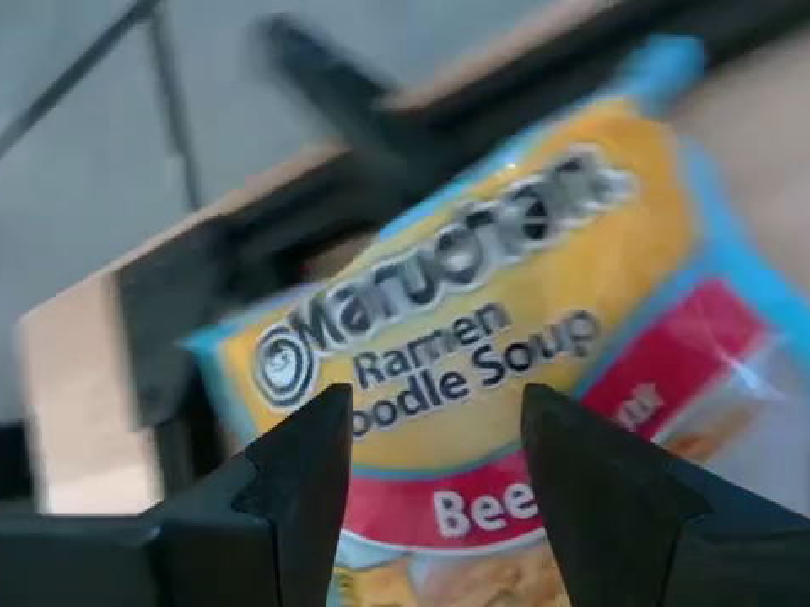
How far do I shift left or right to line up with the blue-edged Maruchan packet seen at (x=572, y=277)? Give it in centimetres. right by 2.6 cm
